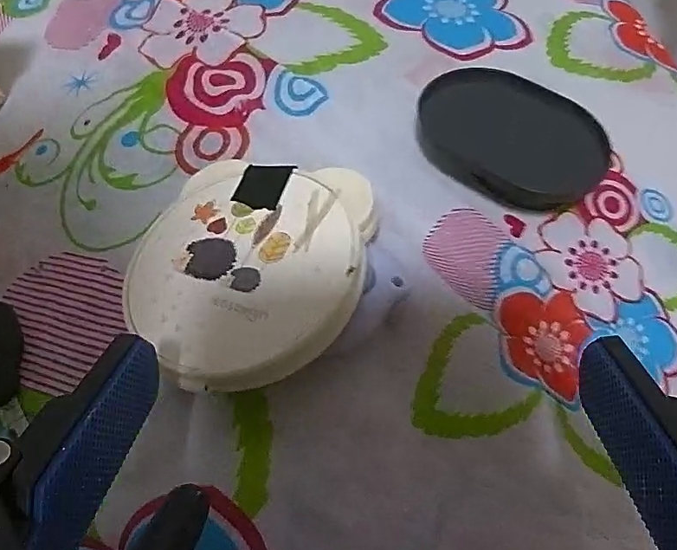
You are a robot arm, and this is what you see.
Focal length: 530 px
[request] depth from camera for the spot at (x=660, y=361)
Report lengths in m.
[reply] About 0.147 m.
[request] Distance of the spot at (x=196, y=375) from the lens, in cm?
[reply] It's about 13.2 cm away.
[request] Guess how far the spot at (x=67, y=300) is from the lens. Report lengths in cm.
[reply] I'd estimate 16.1 cm.
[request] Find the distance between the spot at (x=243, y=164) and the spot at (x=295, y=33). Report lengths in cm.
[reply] The distance is about 9.9 cm.
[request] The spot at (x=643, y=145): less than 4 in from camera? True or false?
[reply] false
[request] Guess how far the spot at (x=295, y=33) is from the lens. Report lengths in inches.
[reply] Its depth is about 9.3 in.
